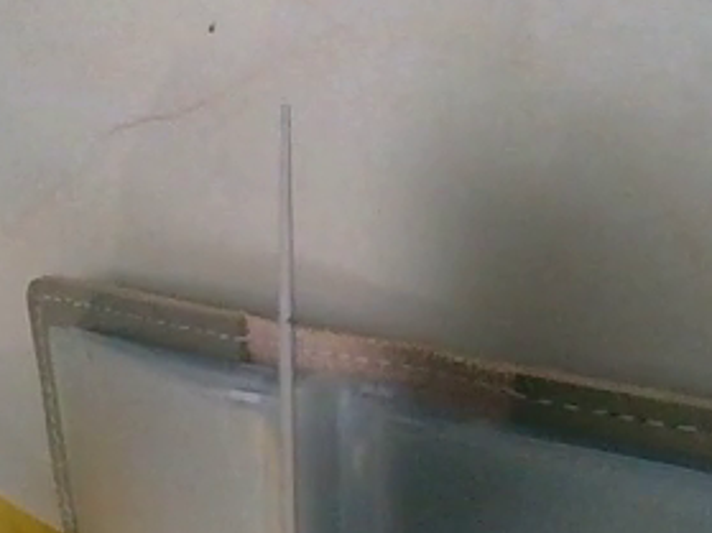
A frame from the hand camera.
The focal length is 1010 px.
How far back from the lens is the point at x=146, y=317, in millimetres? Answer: Roughly 163 mm.
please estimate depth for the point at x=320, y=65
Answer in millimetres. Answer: 137 mm or so.
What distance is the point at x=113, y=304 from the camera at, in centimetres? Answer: I'd say 17.0 cm.
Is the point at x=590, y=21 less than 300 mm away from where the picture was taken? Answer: yes
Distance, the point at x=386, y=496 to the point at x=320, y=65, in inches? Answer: Approximately 2.3 in.
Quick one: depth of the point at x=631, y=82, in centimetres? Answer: I'd say 10.8 cm.
